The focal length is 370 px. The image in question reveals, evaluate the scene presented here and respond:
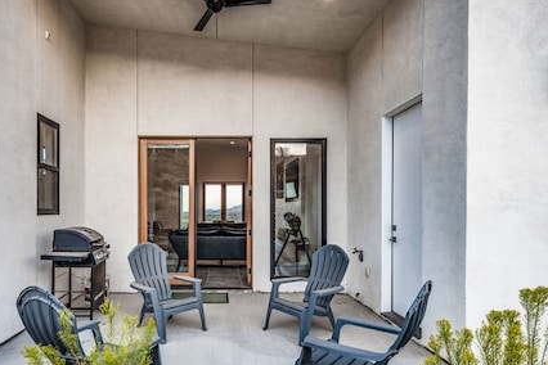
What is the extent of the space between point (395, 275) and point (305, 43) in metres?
3.42

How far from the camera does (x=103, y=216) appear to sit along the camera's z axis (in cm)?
525

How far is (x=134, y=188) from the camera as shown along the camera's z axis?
5.33 m

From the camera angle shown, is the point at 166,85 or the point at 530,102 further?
the point at 166,85

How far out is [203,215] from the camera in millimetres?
11186

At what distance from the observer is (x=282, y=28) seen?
522 centimetres

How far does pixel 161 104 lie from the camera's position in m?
5.47

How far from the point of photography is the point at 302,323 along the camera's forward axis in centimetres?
336

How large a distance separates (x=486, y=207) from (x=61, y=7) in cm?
508

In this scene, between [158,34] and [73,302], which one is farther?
[158,34]

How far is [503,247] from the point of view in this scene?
10.4 ft

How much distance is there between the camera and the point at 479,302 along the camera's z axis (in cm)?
310

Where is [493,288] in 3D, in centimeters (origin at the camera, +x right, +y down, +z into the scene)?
(168, 84, 314)

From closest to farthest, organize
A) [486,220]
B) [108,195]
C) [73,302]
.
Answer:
[486,220], [73,302], [108,195]

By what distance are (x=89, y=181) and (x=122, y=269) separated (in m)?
1.40

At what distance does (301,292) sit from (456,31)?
12.4 ft

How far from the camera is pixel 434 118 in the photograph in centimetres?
360

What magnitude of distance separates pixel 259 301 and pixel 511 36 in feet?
12.4

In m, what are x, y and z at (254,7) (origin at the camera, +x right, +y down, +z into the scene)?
(-0.27, -2.09, 4.66)

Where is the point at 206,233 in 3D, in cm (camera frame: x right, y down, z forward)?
(-141, 105, 749)

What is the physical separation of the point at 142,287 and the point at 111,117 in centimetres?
302

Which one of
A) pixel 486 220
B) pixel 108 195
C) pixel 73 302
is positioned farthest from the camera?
pixel 108 195
